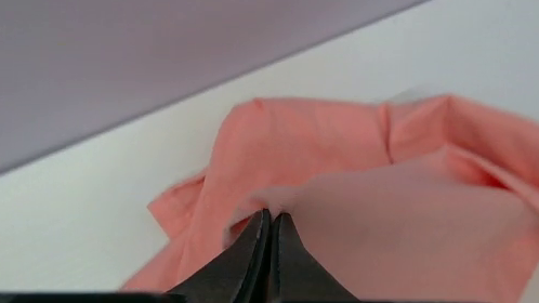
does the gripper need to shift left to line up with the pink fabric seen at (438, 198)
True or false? False.
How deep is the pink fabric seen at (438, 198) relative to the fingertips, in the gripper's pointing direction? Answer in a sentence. Measured along the approach axis, the fingertips are short of the pink fabric seen at (438, 198) by 4.0 in.
